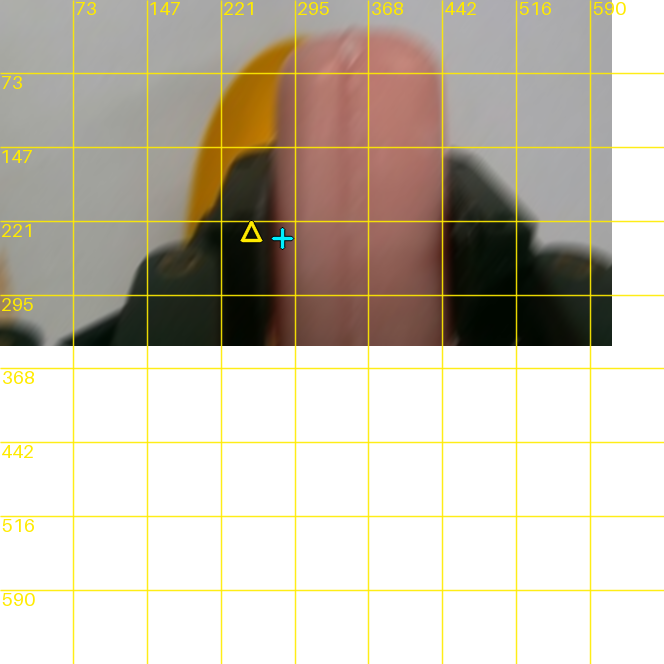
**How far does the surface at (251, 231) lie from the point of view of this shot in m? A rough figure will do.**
approximately 0.07 m

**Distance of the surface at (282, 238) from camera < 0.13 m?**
yes

